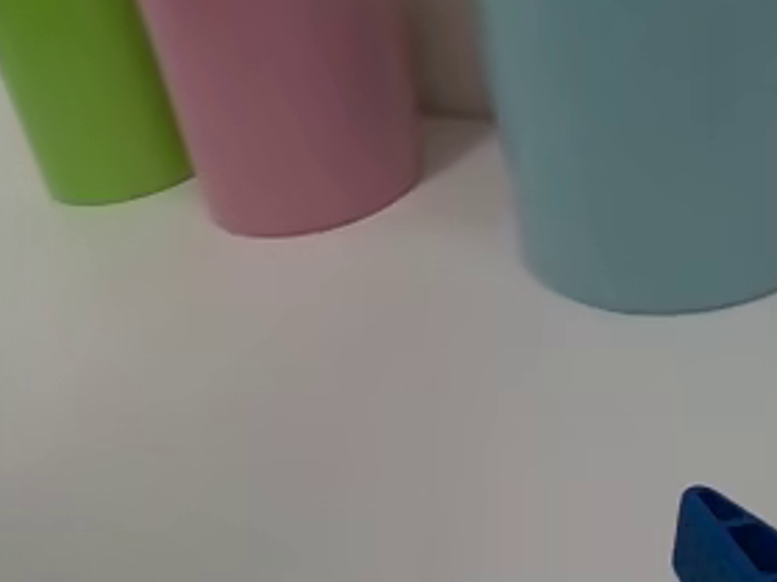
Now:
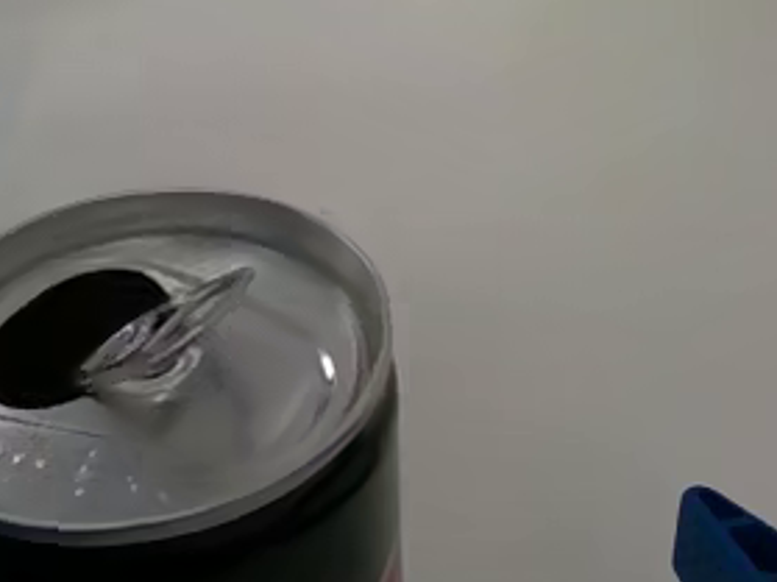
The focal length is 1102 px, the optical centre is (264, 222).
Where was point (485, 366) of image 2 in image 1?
out of view
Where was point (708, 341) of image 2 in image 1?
[86, 490]
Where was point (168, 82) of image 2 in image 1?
out of view
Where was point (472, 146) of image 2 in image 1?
out of view
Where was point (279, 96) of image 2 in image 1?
out of view
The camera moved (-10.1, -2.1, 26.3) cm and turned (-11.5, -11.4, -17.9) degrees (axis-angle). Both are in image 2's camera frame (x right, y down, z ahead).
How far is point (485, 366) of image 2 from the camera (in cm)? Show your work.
In image 1: out of view, so can't triangulate
Depth by eye ≈ 25.1 cm
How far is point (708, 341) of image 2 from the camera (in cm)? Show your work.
In image 1: (86, 490)
Lens distortion: small
Without the rotation = (86, 490) rotated by (11.5, 11.4, 17.9) degrees = (269, 233)
Parallax in x = 269 - 708 = -439 px
Pixels from centre = 269 - 264 = 5 px
Depth = (focal length * move right - pixels from centre * move ahead) / parallax = (1102 * (-10.1) - 5 * 26.3) / (-439) = (-11130.2 - 131.5) / (-439) = -11261.7 / (-439) = 25.7 cm
